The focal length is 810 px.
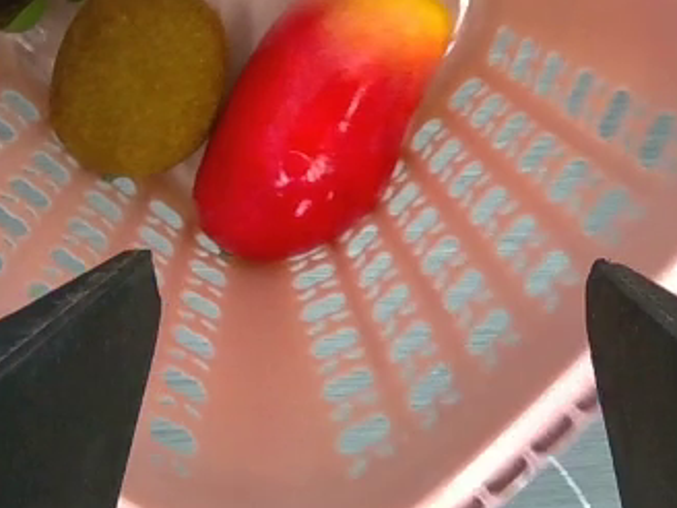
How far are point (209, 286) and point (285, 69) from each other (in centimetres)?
8.1

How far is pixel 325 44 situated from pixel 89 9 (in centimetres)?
8.0

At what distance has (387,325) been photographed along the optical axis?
0.252m

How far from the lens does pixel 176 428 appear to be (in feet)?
0.721

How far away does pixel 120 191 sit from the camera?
29.9cm

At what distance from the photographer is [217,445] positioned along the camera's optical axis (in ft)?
0.726

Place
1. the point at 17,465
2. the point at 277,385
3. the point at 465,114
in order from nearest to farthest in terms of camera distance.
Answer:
the point at 17,465, the point at 277,385, the point at 465,114

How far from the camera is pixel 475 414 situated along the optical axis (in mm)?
198

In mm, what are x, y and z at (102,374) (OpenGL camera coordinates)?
(-34, -17, -122)

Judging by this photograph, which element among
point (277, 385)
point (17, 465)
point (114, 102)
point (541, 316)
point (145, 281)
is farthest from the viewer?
point (114, 102)

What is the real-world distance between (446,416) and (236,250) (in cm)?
12.0

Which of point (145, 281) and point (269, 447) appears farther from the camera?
point (269, 447)

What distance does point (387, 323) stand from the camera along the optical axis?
0.253m

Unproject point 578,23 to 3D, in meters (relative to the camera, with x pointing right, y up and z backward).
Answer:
(0.074, 0.070, -0.239)

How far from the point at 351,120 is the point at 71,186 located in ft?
0.322

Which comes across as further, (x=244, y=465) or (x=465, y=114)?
(x=465, y=114)

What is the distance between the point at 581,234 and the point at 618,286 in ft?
0.281

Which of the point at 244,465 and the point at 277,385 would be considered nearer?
the point at 244,465

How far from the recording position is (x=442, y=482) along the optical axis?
0.624 feet

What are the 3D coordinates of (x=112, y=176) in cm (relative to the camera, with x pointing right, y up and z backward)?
(-8.1, 2.8, -29.4)

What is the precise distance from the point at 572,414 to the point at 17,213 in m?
0.166

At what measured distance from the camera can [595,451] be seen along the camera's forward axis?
412mm

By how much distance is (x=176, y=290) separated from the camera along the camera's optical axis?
0.276m
